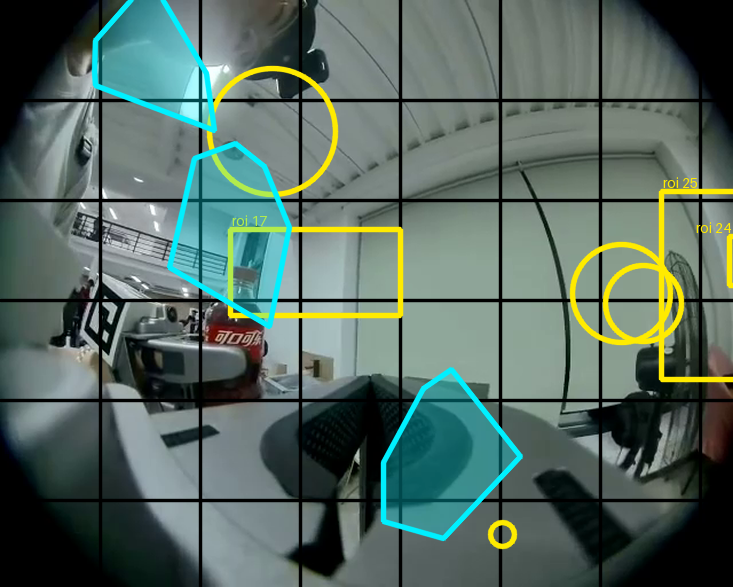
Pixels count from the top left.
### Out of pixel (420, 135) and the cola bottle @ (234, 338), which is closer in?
cola bottle @ (234, 338)

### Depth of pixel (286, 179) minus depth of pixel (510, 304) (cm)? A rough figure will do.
68

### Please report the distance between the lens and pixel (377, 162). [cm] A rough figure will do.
149

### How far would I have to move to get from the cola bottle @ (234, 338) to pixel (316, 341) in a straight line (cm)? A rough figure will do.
174

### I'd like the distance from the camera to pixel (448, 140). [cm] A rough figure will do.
112

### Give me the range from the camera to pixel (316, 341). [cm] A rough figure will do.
174

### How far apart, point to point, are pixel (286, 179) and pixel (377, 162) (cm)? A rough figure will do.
102

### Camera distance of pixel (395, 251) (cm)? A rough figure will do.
157

